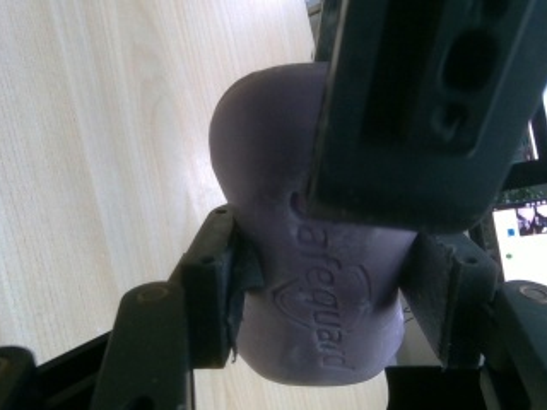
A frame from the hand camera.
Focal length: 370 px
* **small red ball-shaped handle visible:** N
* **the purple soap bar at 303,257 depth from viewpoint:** 3.2 inches
